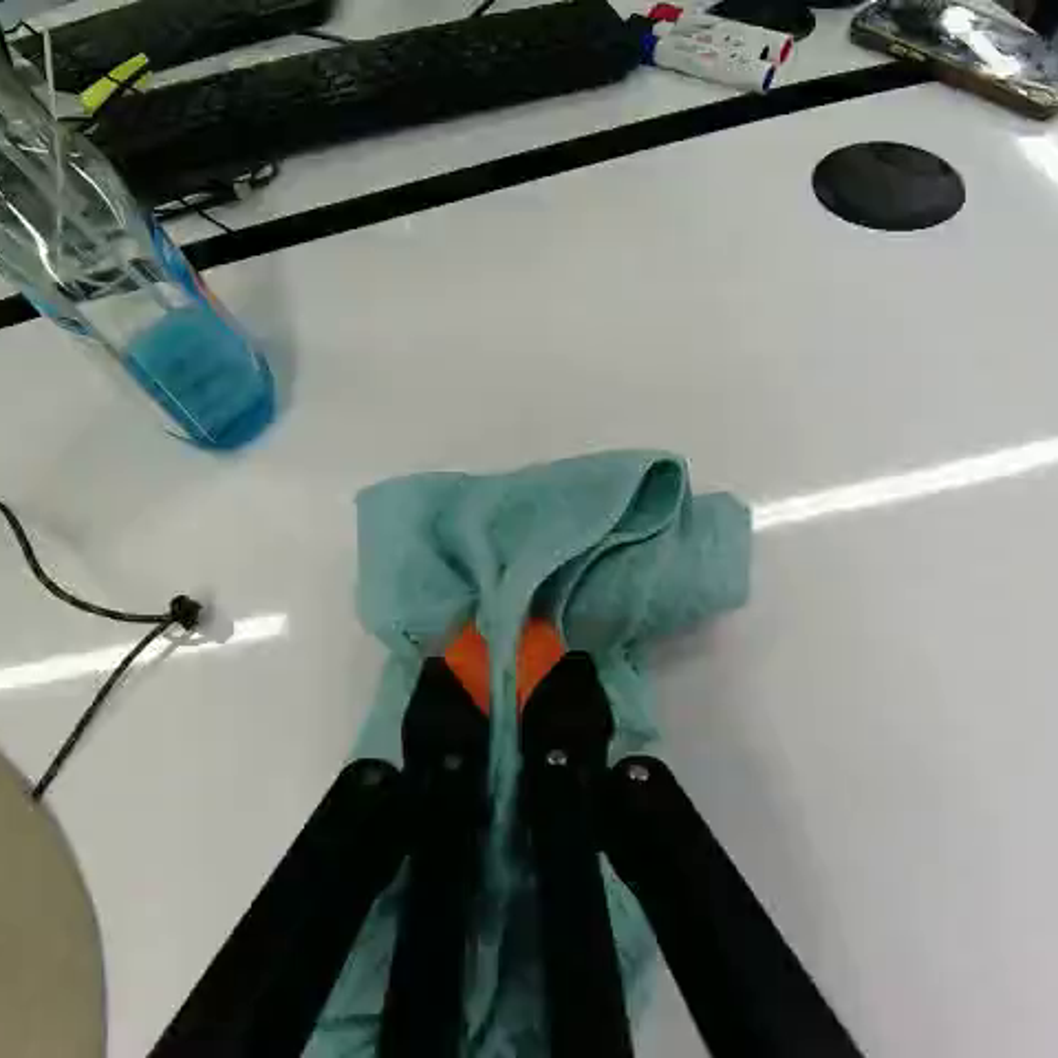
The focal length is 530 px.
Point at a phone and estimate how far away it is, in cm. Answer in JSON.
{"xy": [977, 49], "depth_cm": 35.8}
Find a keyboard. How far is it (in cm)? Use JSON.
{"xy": [373, 100], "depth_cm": 40.0}
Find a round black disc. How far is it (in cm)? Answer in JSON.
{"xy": [889, 186], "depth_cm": 33.1}
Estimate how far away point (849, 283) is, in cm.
30.5
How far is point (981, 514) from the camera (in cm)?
23.9
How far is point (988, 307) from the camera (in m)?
0.285
